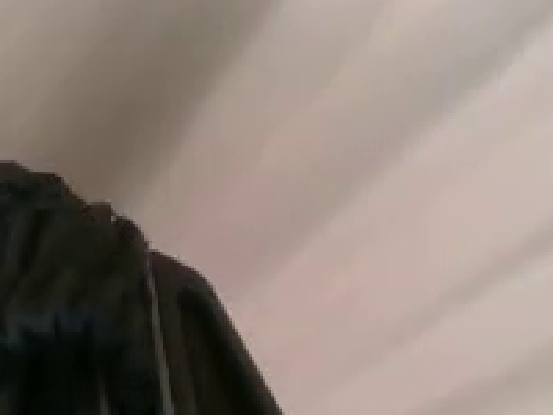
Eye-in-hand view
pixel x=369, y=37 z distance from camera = 85.0 centimeters.
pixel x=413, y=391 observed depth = 122.4 centimeters.
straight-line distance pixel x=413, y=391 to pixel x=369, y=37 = 54.5 centimeters.
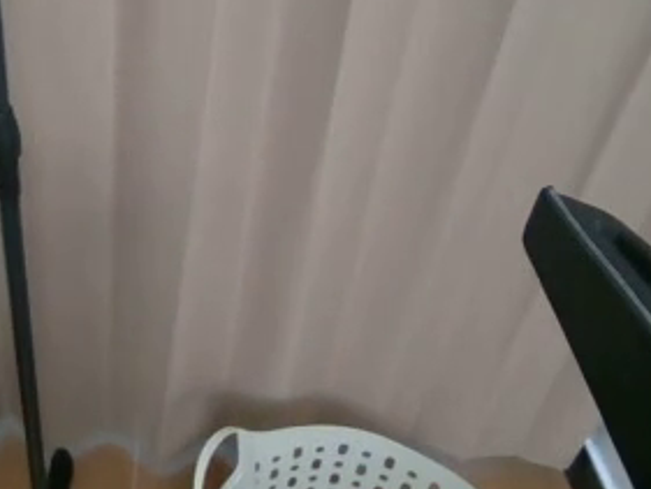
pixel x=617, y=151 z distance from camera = 106.3 centimeters.
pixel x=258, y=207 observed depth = 104.7 centimeters.
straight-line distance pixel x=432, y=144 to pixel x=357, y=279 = 24.4 centimeters.
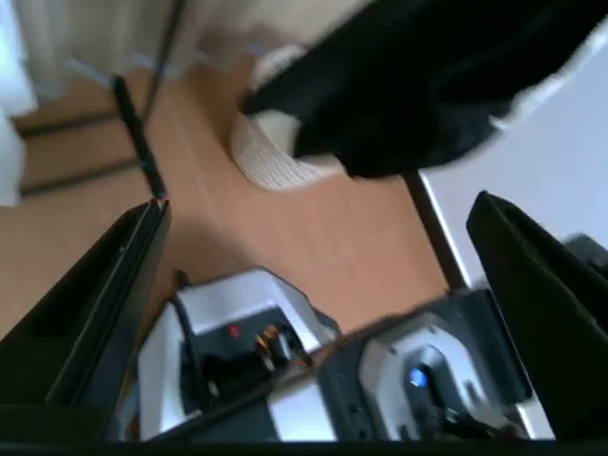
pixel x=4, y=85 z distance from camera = 70.2 centimeters.
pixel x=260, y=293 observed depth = 106.1 centimeters.
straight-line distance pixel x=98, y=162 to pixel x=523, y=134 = 126.6 centimeters.
